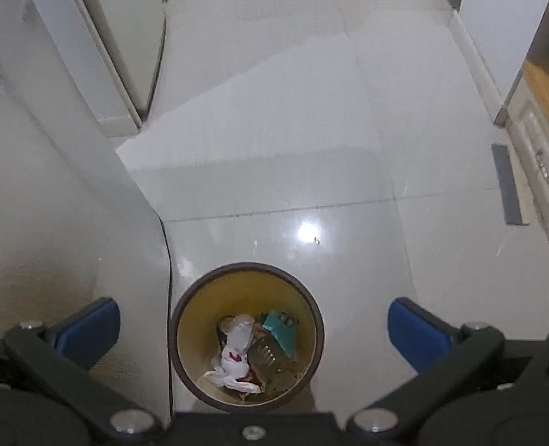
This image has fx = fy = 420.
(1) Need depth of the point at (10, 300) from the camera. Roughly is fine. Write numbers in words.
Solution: Three hundred seventy-nine millimetres
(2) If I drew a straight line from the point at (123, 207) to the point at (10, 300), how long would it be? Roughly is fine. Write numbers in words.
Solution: Three hundred sixty-four millimetres
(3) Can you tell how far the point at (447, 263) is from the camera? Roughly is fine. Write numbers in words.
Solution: Nine hundred twenty-two millimetres
